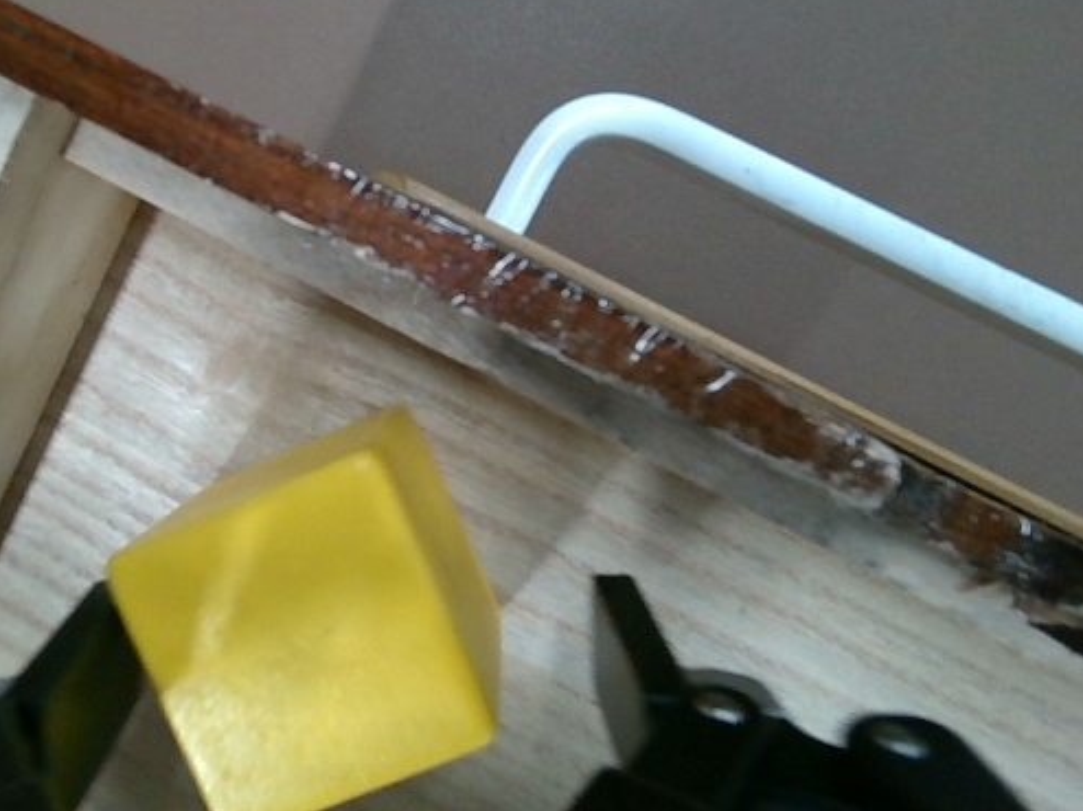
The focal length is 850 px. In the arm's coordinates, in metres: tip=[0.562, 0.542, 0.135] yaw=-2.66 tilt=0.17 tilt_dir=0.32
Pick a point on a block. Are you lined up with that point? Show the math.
Block: pixel (310, 617)
Spot straight below the gripper: (366, 599)
Offset right in the image ≈ 0.001 m
Offset up in the image ≈ 0.014 m (as if seen from straight overhead; perspective puts the point's pixel below the landing spot)
Image right, in the arm's axes = (cos(yaw), sin(yaw)) = (cos(-2.66), sin(-2.66)) = (-0.886, -0.463)
Image up, in the arm's axes = (-sin(yaw), cos(yaw)) = (0.463, -0.886)
Move = offset right · image right + offset up · image up = 0.001 · (-0.886, -0.463) + 0.014 · (0.463, -0.886) = (0.006, -0.013) m
Target = tip + move = (0.562, 0.542) + (0.006, -0.013) = (0.568, 0.529) m
Length of the move = √(0.006² + (-0.013)²) = 0.014 m
Lined up (within 0.02 m)? 0.014 < 0.02, so yes
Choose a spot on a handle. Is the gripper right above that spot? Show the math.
Handle: pixel (746, 167)
Spot straight below the gripper: (366, 599)
Offset right in the image ≈ 0.067 m
Offset up in the image ≈ 0.081 m
Image right, in the arm's axes = (cos(yaw), sin(yaw)) = (cos(-2.66), sin(-2.66)) = (-0.886, -0.463)
Image up, in the arm's axes = (-sin(yaw), cos(yaw)) = (0.463, -0.886)
Move = offset right · image right + offset up · image up = 0.067 · (-0.886, -0.463) + 0.081 · (0.463, -0.886) = (-0.022, -0.103) m
Target = tip + move = (0.562, 0.542) + (-0.022, -0.103) = (0.540, 0.439) m
Length of the move = √((-0.022)² + (-0.103)²) = 0.105 m
Lined up (within 0.02 m)? 0.105 ≥ 0.02, so no
